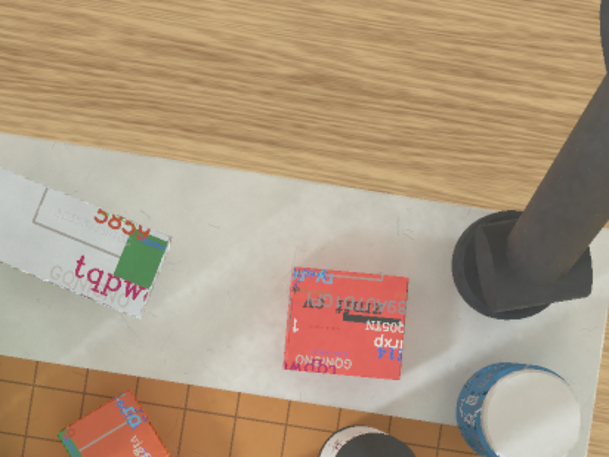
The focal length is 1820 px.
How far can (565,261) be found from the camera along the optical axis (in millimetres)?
1211

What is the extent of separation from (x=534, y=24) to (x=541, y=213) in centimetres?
94.7

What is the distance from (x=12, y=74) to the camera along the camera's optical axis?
2011 millimetres

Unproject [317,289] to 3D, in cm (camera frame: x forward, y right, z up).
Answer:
(137.1, 0.9, -4.6)

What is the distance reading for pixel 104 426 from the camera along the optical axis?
1351 mm

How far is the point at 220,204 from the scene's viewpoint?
1395mm

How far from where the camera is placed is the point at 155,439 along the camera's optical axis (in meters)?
1.353

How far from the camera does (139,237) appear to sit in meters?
1.188

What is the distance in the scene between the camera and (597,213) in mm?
1099

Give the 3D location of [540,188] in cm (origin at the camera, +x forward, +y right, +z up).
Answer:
(114.5, 14.6, 2.5)

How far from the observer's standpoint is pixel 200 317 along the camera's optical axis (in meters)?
1.389

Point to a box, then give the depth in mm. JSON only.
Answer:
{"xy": [345, 323], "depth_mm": 1372}
